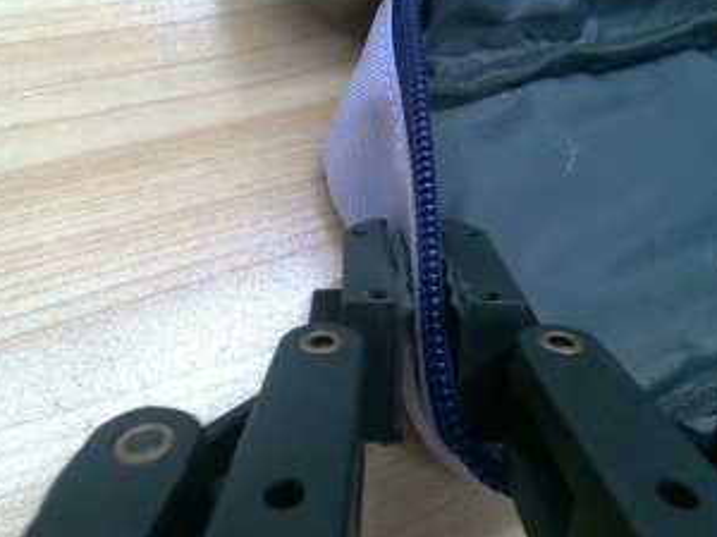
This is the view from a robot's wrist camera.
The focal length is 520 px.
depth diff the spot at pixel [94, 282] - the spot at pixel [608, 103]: -3 centimetres
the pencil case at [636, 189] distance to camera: 13 centimetres
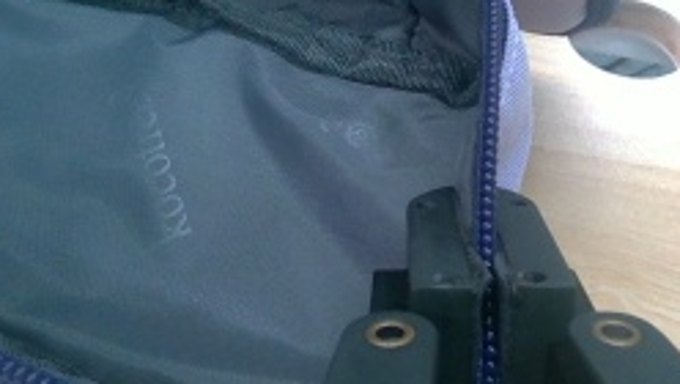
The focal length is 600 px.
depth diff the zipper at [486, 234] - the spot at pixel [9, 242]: -3 centimetres
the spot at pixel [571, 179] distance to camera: 19 centimetres
